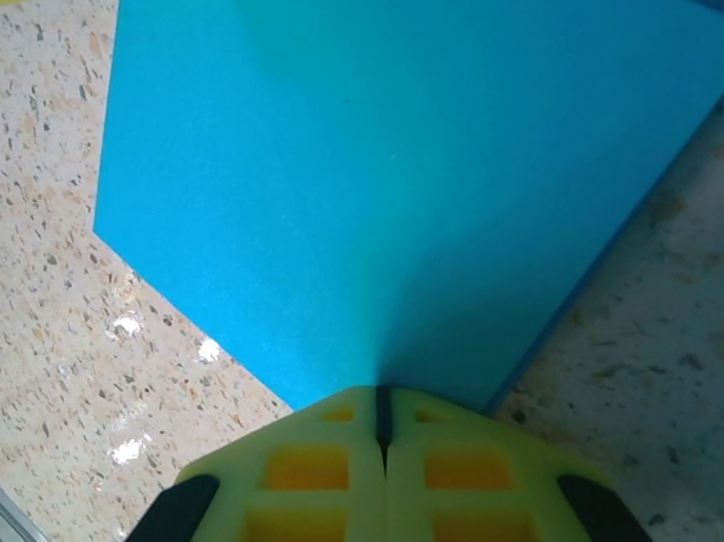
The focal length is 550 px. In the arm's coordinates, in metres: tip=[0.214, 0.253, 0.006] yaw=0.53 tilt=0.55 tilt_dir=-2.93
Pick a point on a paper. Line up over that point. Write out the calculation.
Paper: at (391, 126)
Where the gripper would land: (390, 412)
Error right in the picture ~ 0.002 m
Error up in the picture ~ 0.050 m
Picture right, in the arm's axes = (cos(yaw), sin(yaw)) = (cos(0.53), sin(0.53)) = (0.863, 0.506)
Picture up, in the arm's axes = (-sin(yaw), cos(yaw)) = (-0.506, 0.863)
Move = error right * picture right + error up * picture up = 0.002 * (0.863, 0.506) + 0.050 * (-0.506, 0.863) = (-0.024, 0.044) m
Target = tip + move = (0.214, 0.253) + (-0.024, 0.044) = (0.190, 0.297) m
Distance to move = sqrt((-0.024)**2 + 0.044**2) = 0.050 m
Lined up already (within 0.02 m)? 0.050 >= 0.02, so no
